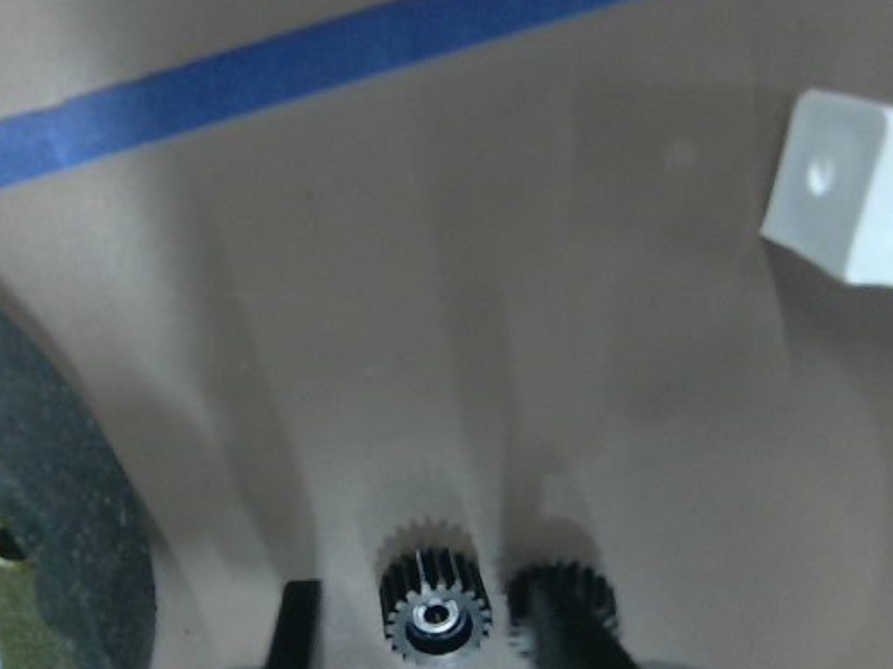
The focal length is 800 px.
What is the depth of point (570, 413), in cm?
15.3
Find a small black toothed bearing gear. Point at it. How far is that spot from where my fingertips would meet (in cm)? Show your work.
Where the fingertips would meet: at (427, 626), depth ~ 16.0 cm
Small black toothed bearing gear: at (436, 607), depth ~ 15.9 cm
Forward = object depth - fingertip depth = 15.9 - 16.0 = -0.1 cm
Right of the fingertips ~ 0.2 cm
Down from the fingertips ~ -0.4 cm
Distance = sqrt(forward**2 + right**2 + down**2) = sqrt((-0.1)**2 + 0.2**2 + (-0.4)**2) = 0.5 cm
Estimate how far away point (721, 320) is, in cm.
14.8
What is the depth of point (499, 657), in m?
0.17
